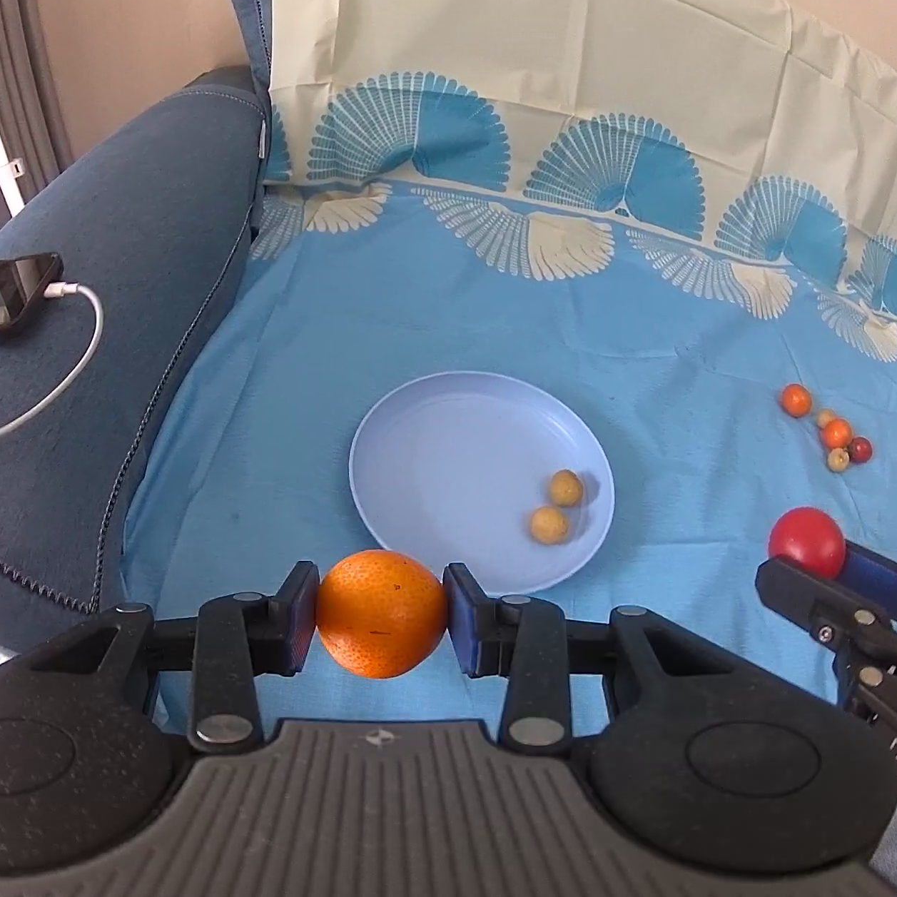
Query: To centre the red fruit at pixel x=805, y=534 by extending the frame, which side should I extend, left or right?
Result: Right.
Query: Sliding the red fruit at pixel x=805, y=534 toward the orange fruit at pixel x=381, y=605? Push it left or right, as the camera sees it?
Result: Left.
